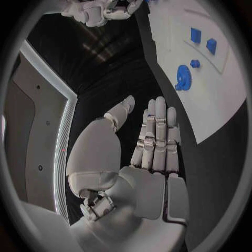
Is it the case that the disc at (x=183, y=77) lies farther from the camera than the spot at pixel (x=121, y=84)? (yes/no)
no

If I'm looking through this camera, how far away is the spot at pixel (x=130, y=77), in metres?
1.083m

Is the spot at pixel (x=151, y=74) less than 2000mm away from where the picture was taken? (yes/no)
yes

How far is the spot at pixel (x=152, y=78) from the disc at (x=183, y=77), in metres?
0.948m

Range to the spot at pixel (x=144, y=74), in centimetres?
101.1cm

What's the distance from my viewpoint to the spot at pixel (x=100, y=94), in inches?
47.0in

